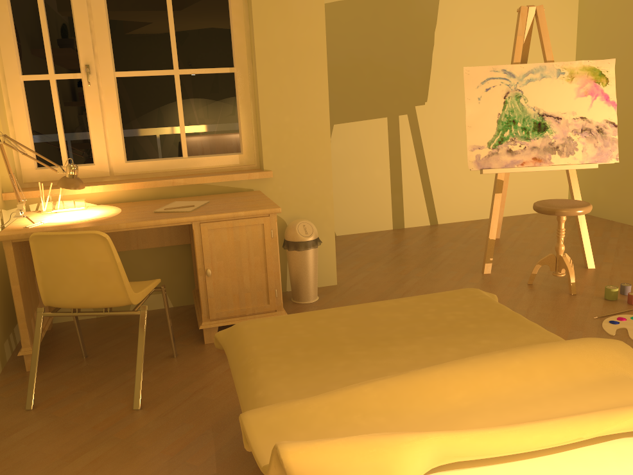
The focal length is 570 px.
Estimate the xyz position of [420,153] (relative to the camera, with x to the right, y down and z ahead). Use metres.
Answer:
(1.00, -0.80, 5.47)

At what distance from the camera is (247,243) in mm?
3067

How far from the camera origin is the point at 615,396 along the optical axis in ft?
5.23

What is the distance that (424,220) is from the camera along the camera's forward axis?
18.5 feet

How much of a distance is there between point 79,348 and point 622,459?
2724 millimetres

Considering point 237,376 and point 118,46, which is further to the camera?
point 118,46

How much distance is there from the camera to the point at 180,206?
10.5 feet

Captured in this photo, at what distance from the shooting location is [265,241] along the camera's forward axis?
3082mm

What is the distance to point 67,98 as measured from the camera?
136 inches

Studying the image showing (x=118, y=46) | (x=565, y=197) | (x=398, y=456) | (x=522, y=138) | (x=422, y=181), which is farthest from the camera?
(x=565, y=197)

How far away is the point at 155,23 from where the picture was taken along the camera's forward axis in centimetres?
348

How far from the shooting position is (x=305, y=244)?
11.7 feet

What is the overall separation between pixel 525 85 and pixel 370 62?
1622 millimetres

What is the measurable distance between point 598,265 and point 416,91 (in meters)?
2.26

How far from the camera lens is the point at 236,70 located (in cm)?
364

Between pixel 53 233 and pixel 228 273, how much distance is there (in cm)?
95

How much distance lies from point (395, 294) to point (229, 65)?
1.83 metres

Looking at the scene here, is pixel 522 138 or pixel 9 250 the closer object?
pixel 9 250

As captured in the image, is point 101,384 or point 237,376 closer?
point 237,376

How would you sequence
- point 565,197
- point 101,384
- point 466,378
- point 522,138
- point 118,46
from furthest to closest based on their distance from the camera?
1. point 565,197
2. point 522,138
3. point 118,46
4. point 101,384
5. point 466,378

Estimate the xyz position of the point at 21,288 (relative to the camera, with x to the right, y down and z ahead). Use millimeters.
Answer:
(-1471, 256, 2841)

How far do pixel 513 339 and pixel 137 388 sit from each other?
159cm

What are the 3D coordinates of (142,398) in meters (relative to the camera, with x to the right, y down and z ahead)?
(-0.79, 0.73, 2.57)
